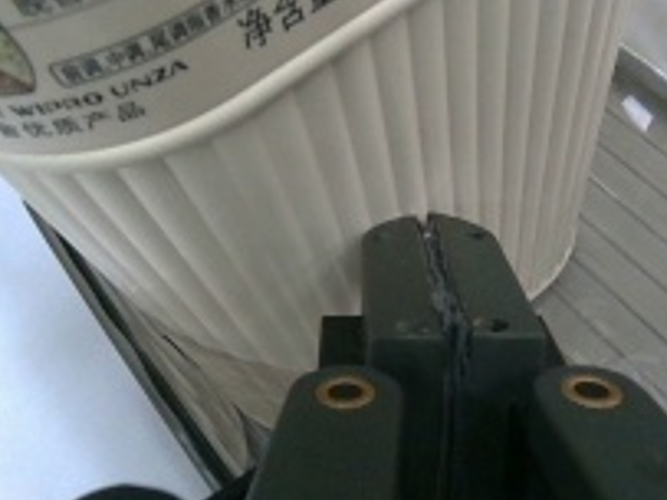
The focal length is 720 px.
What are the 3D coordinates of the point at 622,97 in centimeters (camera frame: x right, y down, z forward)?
(8.2, -4.3, 19.8)

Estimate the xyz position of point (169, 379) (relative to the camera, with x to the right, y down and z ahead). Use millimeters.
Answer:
(-42, 33, 184)

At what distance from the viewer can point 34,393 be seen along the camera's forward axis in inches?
7.47

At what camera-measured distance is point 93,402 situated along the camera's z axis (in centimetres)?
18.5

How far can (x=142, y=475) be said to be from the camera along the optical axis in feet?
0.573

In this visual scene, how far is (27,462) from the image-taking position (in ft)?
0.595

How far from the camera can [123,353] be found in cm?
19.0

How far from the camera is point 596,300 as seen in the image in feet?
0.569

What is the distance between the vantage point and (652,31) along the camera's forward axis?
193mm

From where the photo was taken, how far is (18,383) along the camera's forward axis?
0.192m

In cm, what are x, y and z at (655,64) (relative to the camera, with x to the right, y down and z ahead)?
(9.2, -5.3, 19.8)

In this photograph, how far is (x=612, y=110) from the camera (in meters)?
0.197
